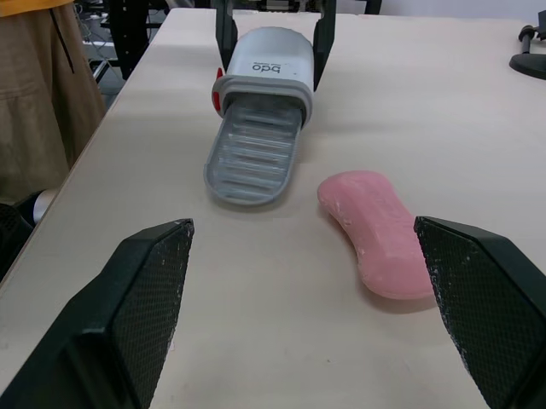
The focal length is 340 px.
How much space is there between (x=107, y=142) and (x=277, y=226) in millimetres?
164

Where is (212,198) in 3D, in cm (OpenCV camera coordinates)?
(-4.1, -0.5, 21.9)

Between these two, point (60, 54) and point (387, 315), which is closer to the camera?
point (387, 315)

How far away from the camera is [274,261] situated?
186 mm

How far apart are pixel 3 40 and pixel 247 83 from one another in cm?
52.1

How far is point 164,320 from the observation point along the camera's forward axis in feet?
0.251

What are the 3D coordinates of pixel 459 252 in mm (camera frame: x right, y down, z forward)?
(44, 11, 79)

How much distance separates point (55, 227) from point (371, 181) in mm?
191

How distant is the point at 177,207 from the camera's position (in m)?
0.209

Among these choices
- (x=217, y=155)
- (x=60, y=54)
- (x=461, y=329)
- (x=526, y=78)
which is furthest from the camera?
(x=60, y=54)

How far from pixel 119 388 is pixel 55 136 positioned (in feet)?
2.340

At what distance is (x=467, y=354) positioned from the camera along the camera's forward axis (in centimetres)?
7.6

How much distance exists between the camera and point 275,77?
224mm

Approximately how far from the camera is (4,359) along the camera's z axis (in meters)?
0.138

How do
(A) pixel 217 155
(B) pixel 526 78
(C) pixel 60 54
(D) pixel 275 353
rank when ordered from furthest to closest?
(C) pixel 60 54
(B) pixel 526 78
(A) pixel 217 155
(D) pixel 275 353

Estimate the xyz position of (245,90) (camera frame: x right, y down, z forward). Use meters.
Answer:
(-0.020, -0.080, 0.229)

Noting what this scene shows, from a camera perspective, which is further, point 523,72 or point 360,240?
point 523,72

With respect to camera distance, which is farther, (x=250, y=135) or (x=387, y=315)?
(x=250, y=135)

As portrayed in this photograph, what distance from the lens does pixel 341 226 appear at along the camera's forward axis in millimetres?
204

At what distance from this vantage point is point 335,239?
19.7cm

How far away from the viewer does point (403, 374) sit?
5.04 inches

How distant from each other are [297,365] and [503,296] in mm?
94

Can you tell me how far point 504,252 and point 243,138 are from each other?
0.189m
